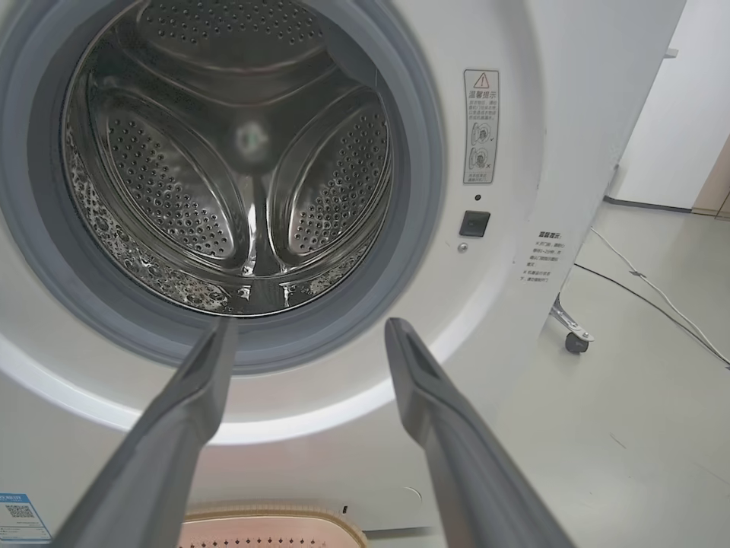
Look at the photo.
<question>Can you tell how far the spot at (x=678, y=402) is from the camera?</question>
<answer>Roughly 98.4 centimeters.</answer>
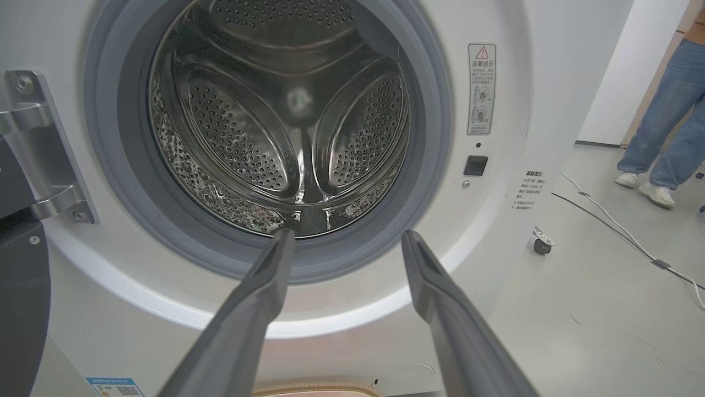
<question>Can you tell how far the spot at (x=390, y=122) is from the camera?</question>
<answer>Roughly 58.3 centimeters.</answer>
